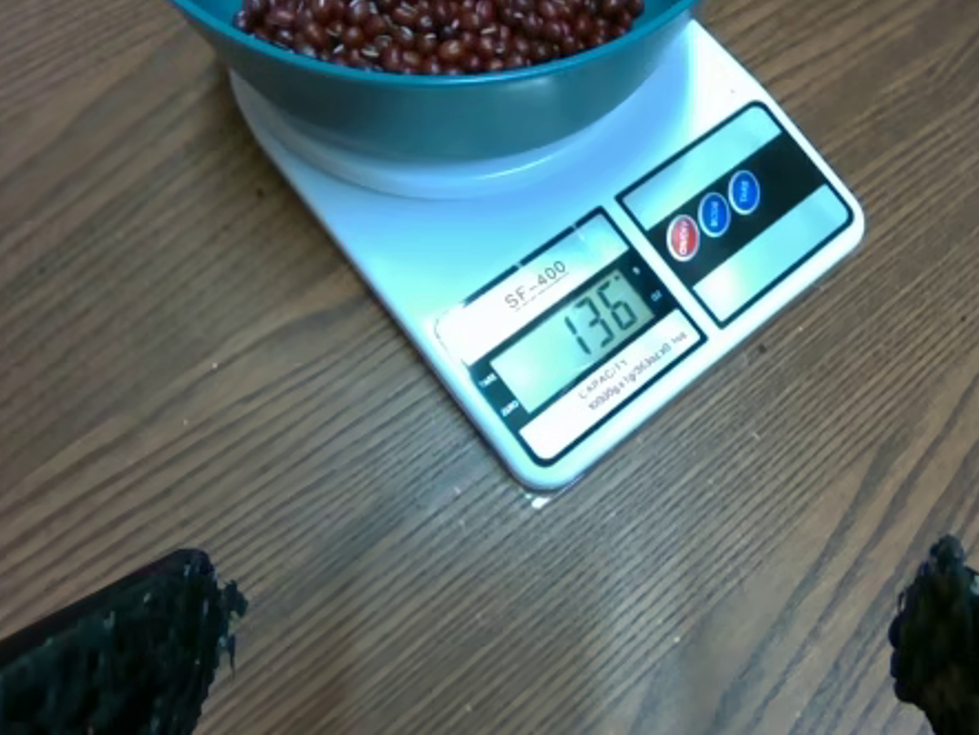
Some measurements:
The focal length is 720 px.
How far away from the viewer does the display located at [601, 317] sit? 227 mm.
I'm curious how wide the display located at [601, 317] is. 21 mm.
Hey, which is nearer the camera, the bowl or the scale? The bowl.
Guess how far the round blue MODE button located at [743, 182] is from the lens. 246 mm.
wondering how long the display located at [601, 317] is 51 mm.
